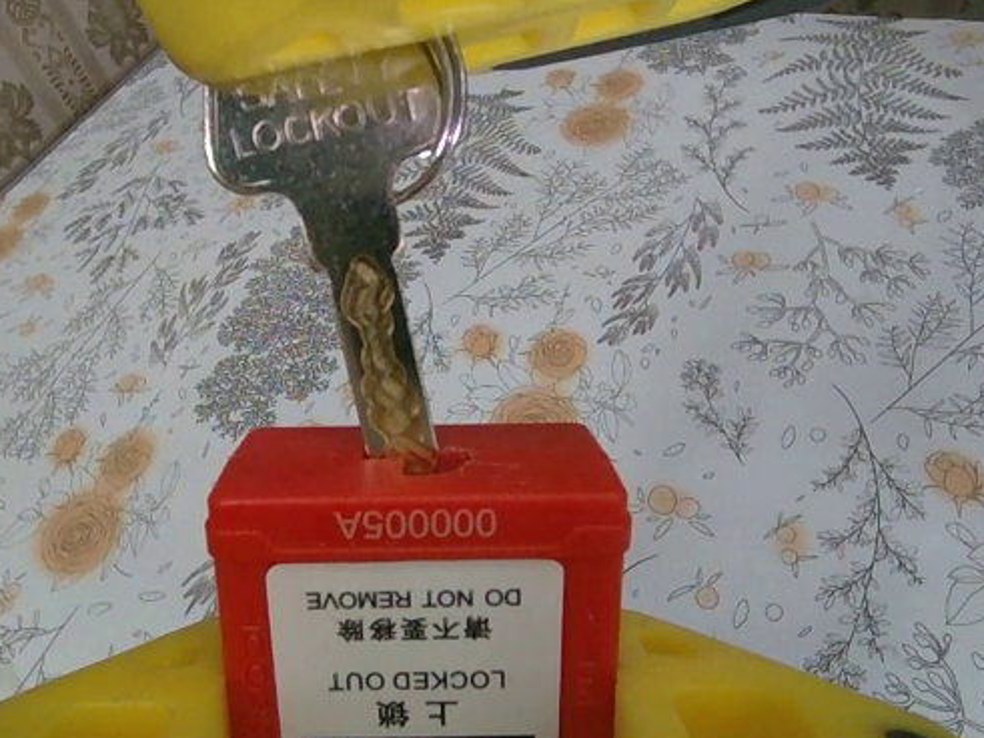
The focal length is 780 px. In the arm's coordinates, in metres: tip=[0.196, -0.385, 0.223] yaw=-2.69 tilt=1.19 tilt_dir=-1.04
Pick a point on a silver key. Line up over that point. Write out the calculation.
Silver key: pixel (357, 227)
Going straight down, the gripper lands at: (418, 654)
Error right in the picture ≈ 0.005 m, after correcting for the viewing angle (in raw pixels, the point is left of the landing spot)
Error up in the picture ≈ 0.023 m
Picture right, in the arm's axes = (cos(yaw), sin(yaw)) = (cos(-2.69), sin(-2.69)) = (-0.900, -0.436)
Picture up, in the arm's axes = (-sin(yaw), cos(yaw)) = (0.436, -0.900)
Move = error right × picture right + error up × picture up = 0.005 × (-0.900, -0.436) + 0.023 × (0.436, -0.900) = (0.006, -0.023) m
Goal = tip + move = (0.196, -0.385) + (0.006, -0.023) = (0.202, -0.408) m
Length of the move = √(0.006² + (-0.023)²) = 0.024 m
Lined up before moving (within 0.02 m)? 0.024 ≥ 0.02, so no
